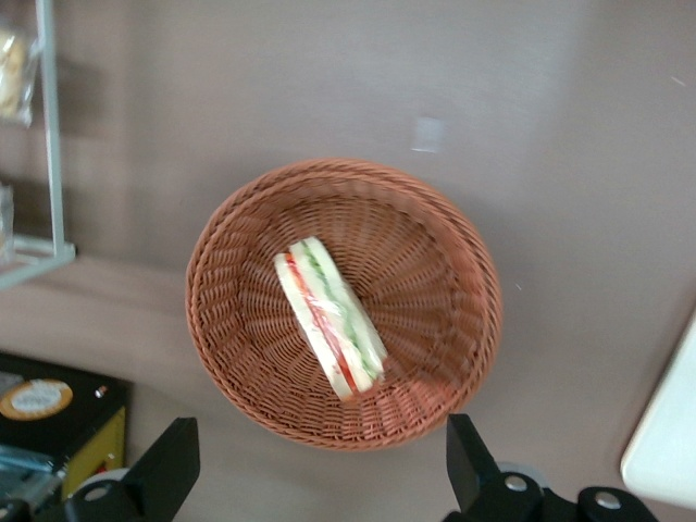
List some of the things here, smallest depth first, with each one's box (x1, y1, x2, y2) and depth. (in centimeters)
wrapped sandwich: [274, 237, 387, 400]; 34.1 cm
clear plastic food package: [0, 185, 14, 265]; 37.3 cm
brown wicker basket: [186, 159, 501, 450]; 42.1 cm
black and yellow box: [0, 352, 127, 510]; 42.3 cm
white metal rack: [0, 0, 75, 289]; 45.4 cm
white board: [621, 314, 696, 509]; 46.8 cm

